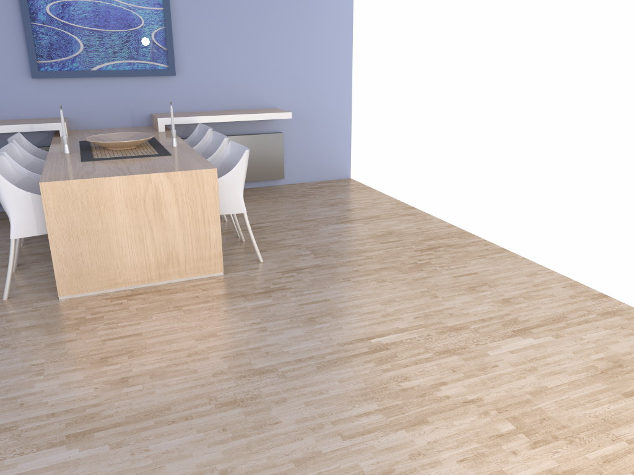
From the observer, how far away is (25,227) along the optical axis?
325 centimetres

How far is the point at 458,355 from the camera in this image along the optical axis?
2668mm

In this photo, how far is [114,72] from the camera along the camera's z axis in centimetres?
509

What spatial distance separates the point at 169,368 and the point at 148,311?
0.66 m

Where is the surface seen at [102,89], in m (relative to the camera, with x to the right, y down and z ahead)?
(-2.02, -1.39, 5.16)

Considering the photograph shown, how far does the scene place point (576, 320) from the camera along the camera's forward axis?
3005 millimetres

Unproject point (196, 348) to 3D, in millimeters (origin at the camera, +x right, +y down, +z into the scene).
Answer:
(-601, 555, 2740)

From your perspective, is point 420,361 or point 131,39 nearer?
point 420,361

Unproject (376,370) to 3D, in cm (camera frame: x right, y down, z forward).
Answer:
(27, 62, 255)

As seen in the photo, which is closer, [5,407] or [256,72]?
[5,407]

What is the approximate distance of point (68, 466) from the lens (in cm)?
196

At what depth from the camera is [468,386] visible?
95.2 inches

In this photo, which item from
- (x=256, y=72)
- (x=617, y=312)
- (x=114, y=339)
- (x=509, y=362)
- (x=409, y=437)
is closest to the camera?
(x=409, y=437)

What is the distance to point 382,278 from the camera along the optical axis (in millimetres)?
3586

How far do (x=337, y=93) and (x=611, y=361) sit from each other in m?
4.26

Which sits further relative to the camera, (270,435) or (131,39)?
(131,39)

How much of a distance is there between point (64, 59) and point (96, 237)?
2476 millimetres

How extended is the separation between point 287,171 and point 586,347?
398 cm

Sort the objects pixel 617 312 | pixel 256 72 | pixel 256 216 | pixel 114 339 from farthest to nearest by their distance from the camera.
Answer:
1. pixel 256 72
2. pixel 256 216
3. pixel 617 312
4. pixel 114 339

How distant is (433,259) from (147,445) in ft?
7.99

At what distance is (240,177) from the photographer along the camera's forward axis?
12.0 feet

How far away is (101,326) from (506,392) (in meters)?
2.07

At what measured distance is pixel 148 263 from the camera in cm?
343
